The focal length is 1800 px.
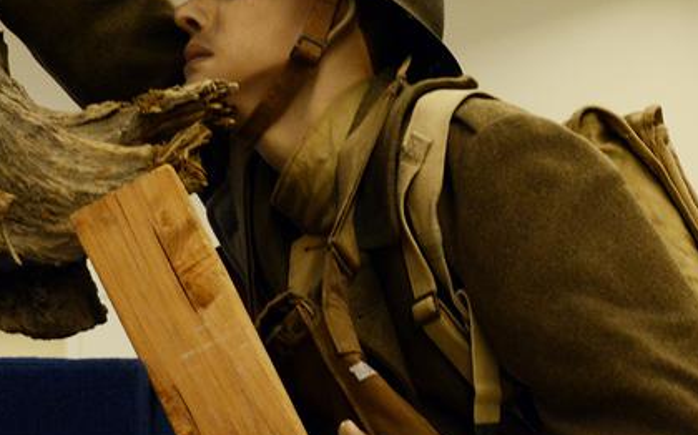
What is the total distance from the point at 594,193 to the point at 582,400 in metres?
0.20

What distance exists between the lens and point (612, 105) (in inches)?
468

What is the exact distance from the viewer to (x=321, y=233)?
1871mm

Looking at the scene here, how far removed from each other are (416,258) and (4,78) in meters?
0.52

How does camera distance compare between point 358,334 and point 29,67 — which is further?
point 29,67

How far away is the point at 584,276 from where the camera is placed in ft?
5.49

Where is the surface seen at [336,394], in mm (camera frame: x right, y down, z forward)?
(-12, 174, 1773)

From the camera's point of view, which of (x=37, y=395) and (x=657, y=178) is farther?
(x=657, y=178)

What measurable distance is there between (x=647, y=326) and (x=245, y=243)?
52 centimetres

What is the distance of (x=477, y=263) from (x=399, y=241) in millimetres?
94

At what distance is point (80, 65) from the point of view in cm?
219

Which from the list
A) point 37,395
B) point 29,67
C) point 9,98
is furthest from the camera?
point 29,67

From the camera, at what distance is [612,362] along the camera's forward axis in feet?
5.41

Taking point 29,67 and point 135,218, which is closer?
point 135,218

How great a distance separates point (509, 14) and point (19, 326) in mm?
10766

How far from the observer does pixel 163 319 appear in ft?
5.19

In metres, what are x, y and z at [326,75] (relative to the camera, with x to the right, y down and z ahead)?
(-0.03, -0.16, 2.03)

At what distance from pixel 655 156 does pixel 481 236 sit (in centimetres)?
29

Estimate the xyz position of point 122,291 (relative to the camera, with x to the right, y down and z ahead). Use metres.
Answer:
(-0.20, 0.07, 1.59)

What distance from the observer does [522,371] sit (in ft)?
5.57

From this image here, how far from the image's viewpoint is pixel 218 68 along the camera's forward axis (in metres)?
2.01

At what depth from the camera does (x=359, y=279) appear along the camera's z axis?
70.4 inches

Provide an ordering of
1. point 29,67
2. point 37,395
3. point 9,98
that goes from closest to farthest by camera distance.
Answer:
point 37,395
point 9,98
point 29,67
